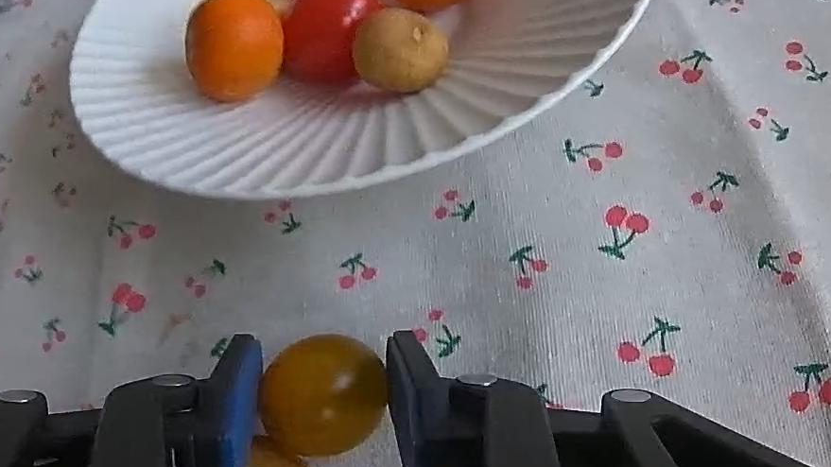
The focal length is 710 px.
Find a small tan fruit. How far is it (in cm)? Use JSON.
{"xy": [401, 53], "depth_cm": 20.8}
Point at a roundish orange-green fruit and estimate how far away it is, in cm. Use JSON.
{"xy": [322, 399], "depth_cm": 12.6}
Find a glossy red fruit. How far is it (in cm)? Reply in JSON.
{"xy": [327, 10], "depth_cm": 22.7}
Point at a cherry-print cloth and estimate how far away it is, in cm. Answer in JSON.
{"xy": [805, 215], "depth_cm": 16.1}
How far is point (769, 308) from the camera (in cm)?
15.0
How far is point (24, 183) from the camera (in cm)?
27.8
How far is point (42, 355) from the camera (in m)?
0.217
